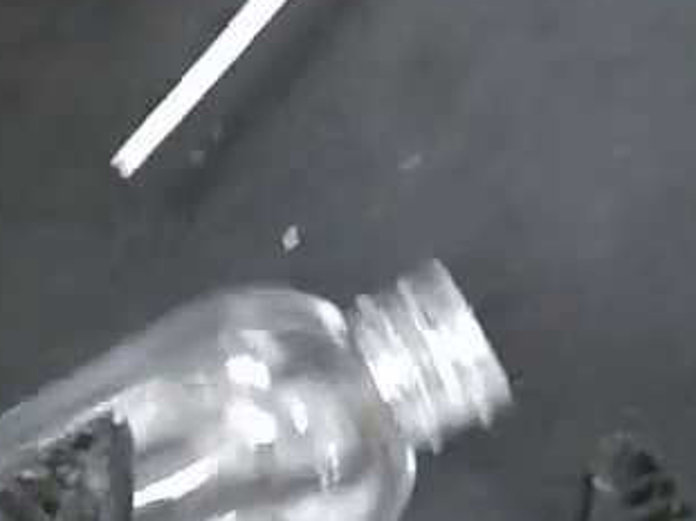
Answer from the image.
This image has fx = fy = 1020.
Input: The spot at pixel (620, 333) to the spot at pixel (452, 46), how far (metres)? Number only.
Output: 0.050
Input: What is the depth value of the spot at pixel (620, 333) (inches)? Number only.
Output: 6.3
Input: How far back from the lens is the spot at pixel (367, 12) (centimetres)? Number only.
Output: 14.3
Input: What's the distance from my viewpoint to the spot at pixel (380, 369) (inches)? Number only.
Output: 6.1
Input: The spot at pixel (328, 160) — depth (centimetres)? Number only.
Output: 14.9
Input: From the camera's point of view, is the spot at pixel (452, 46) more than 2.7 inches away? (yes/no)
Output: yes
